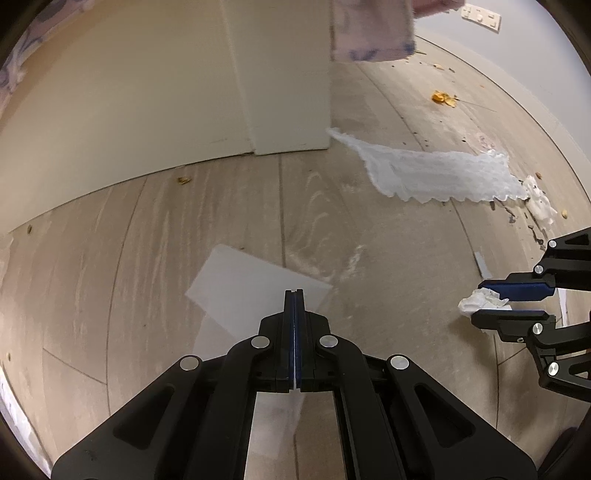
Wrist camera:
What distance is the spot at pixel (266, 340) from the camera at?
[a] 5 centimeters [b] 13 centimeters [c] 8 centimeters
c
how far the spot at pixel (266, 340) from the spot at pixel (218, 317)
[a] 9 centimeters [b] 17 centimeters
a
how far between the spot at pixel (345, 223) and the spot at pixel (457, 137)
[a] 24 centimeters [b] 50 centimeters [c] 12 centimeters
a
How far is the spot at pixel (201, 175) from me, looking through this camera?
[a] 58 centimeters [b] 22 centimeters [c] 36 centimeters
b
distance from the spot at pixel (201, 175) to the spot at pixel (214, 386)?
[a] 97 centimeters [b] 45 centimeters [c] 21 centimeters
c
The spot at pixel (214, 386) vs the spot at pixel (457, 137): is the first one farther from the camera?
[a] No [b] Yes
a
If I'm looking through this camera, how far away is the spot at pixel (218, 317)?
[a] 3 centimeters [b] 7 centimeters [c] 15 centimeters
c
